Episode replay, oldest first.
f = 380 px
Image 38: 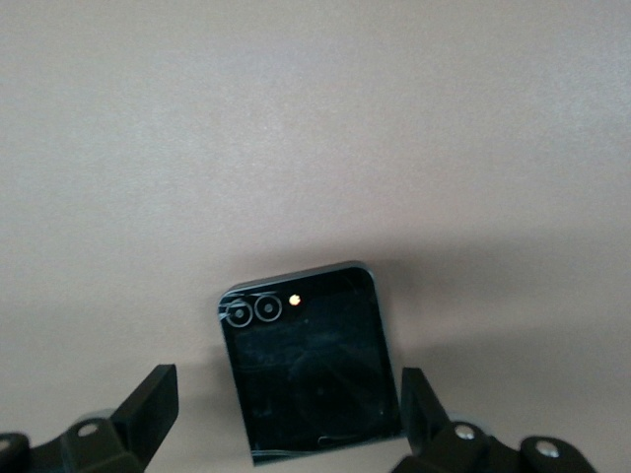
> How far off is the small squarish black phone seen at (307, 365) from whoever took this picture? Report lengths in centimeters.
17.0 cm.
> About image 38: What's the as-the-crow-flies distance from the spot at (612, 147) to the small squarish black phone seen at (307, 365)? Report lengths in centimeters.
17.2 cm.
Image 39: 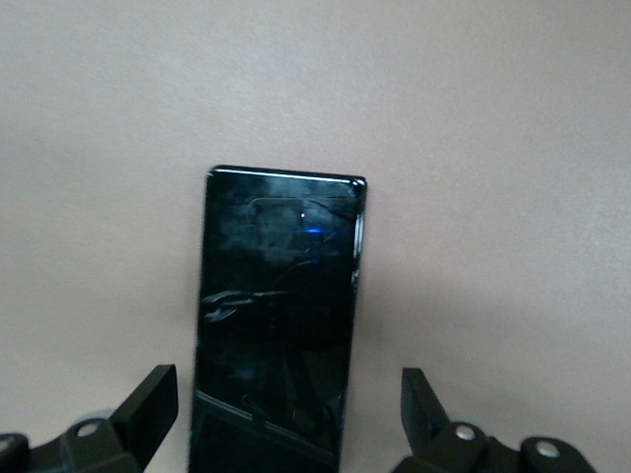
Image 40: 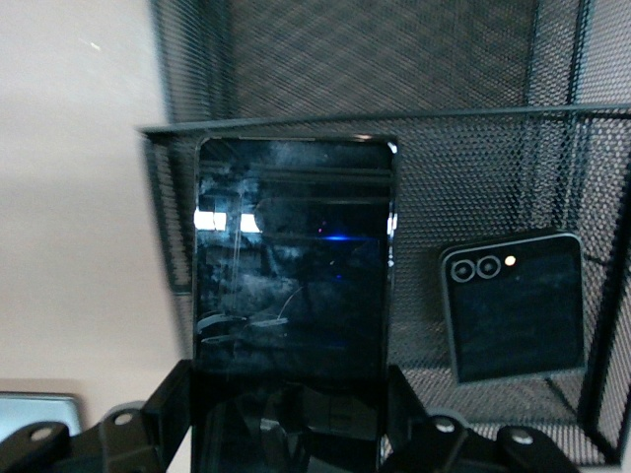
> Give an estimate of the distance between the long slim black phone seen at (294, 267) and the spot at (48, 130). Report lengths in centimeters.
31.2 cm.
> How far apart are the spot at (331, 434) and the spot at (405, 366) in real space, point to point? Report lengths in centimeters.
21.0 cm.
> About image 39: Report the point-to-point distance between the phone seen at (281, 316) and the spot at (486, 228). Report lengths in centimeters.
10.5 cm.
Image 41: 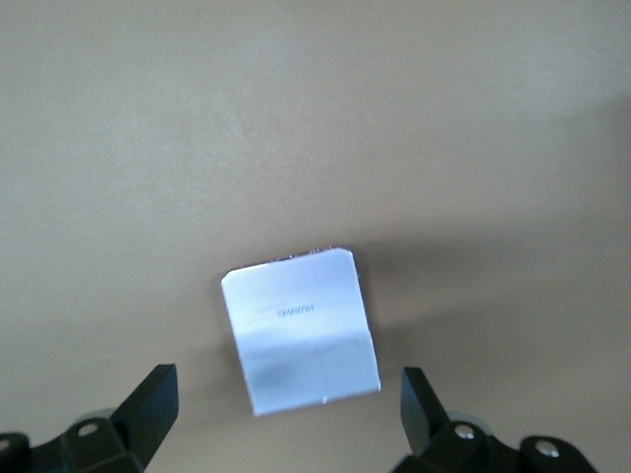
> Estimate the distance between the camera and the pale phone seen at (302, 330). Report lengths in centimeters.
21.0 cm.
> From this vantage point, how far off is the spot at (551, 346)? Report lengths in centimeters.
23.9 cm.
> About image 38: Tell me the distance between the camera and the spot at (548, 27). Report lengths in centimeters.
17.2 cm.
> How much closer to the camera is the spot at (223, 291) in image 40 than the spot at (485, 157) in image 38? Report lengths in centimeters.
3.9 cm.
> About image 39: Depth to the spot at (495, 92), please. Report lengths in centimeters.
17.5 cm.
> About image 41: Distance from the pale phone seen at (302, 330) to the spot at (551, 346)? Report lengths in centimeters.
16.0 cm.
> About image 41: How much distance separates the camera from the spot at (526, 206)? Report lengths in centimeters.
23.0 cm.
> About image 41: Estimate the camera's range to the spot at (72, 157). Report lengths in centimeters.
21.4 cm.
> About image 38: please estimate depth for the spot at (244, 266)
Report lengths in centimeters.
18.2 cm.
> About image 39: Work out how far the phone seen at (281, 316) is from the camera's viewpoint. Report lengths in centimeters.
17.0 cm.
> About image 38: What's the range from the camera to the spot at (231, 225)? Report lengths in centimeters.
18.1 cm.
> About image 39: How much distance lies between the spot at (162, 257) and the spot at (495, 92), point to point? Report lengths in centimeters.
17.4 cm.
